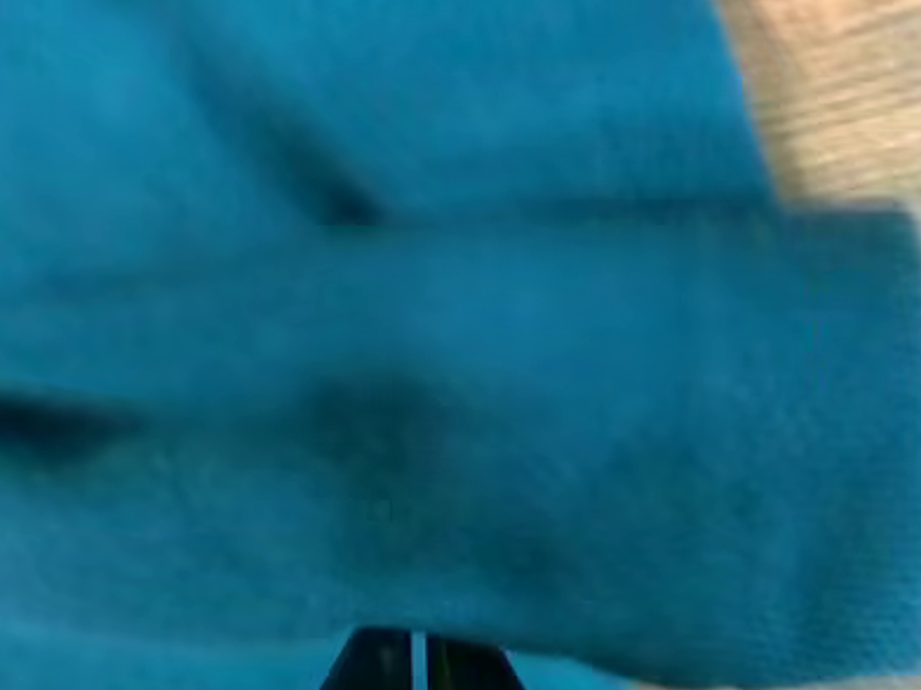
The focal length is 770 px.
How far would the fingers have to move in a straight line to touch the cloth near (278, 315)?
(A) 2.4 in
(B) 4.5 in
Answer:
(A) 2.4 in
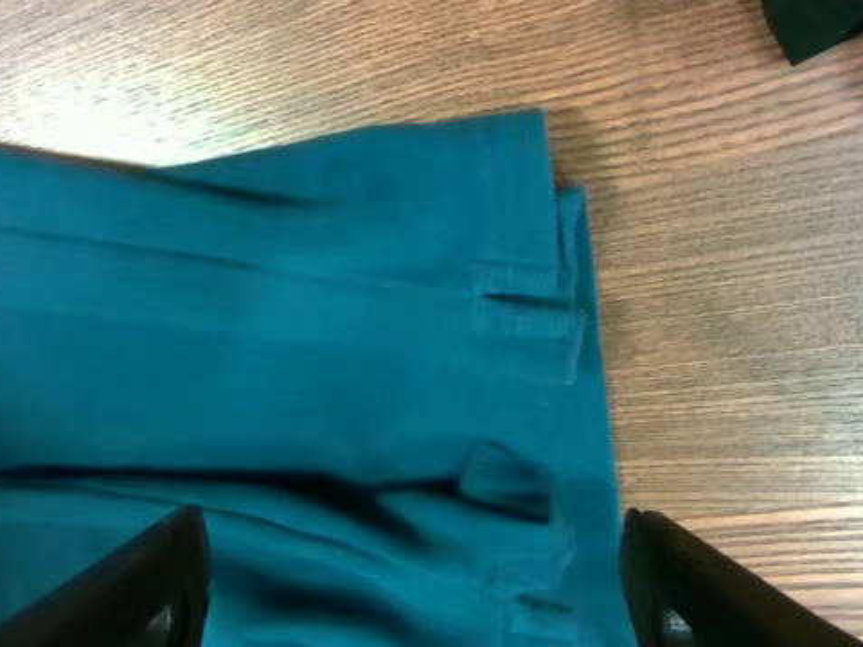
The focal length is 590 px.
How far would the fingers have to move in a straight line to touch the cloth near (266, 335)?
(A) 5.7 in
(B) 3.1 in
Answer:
(A) 5.7 in
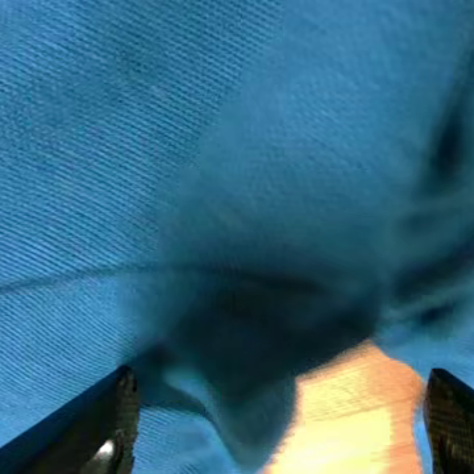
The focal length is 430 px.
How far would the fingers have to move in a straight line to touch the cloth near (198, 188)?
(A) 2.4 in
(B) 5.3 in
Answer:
(A) 2.4 in
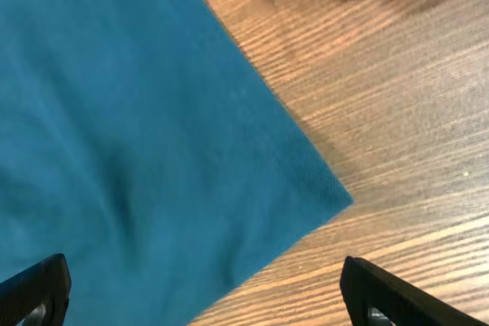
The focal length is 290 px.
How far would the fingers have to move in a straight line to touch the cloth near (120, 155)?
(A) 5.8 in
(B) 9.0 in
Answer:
(A) 5.8 in
